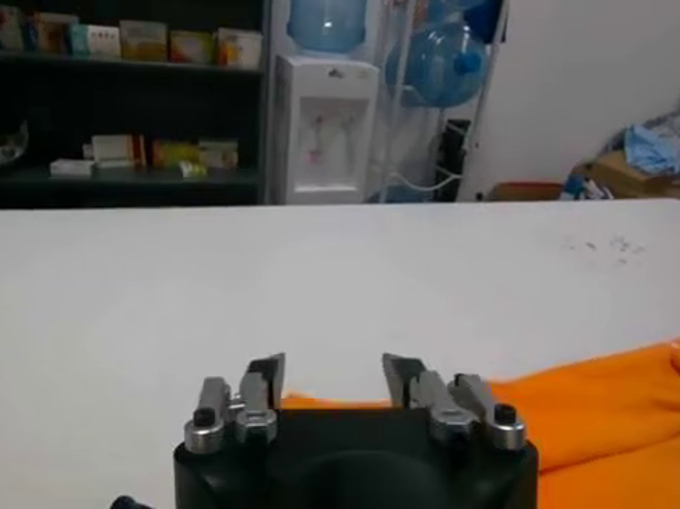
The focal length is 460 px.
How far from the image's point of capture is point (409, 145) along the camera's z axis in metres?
2.080

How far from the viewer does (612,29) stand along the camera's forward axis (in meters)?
2.094

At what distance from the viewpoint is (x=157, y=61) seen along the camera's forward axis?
4.999ft

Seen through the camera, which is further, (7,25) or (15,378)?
(7,25)

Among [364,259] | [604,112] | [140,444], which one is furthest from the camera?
[604,112]

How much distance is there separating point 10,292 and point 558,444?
0.461m

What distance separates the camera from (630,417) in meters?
0.341

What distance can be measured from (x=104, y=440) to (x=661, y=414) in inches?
15.53

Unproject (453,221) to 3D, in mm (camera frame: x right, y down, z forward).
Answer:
(156, -45, 637)

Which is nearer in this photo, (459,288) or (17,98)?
(459,288)

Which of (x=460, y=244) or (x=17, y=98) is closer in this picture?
(x=460, y=244)

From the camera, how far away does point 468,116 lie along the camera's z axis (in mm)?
2077

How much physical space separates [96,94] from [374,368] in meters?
1.690

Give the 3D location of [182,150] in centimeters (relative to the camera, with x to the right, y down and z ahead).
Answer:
(-59.8, -39.5, 169.4)

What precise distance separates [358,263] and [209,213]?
207 mm

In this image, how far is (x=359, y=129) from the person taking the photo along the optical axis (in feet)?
5.252

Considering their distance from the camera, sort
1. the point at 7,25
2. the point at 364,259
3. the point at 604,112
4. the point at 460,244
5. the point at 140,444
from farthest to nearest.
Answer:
the point at 604,112 > the point at 7,25 > the point at 460,244 > the point at 364,259 > the point at 140,444

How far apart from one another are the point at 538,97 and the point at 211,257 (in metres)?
2.107

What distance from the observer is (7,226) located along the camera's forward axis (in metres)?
0.494

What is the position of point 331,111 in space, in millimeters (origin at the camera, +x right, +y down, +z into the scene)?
(-29, -481, 1534)

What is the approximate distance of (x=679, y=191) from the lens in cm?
221.0

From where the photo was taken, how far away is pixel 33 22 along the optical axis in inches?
56.02

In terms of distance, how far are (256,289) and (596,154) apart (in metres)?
2.477
